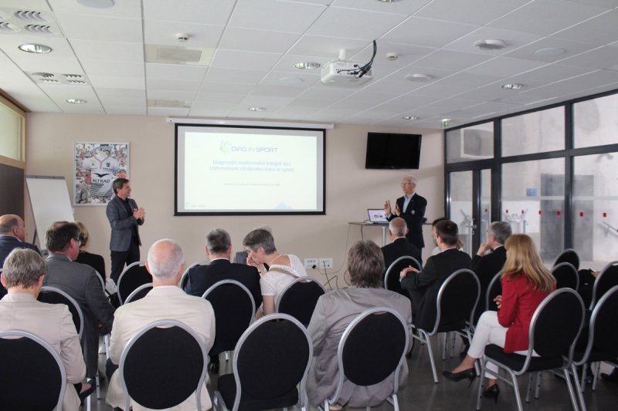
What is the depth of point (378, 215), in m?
7.746
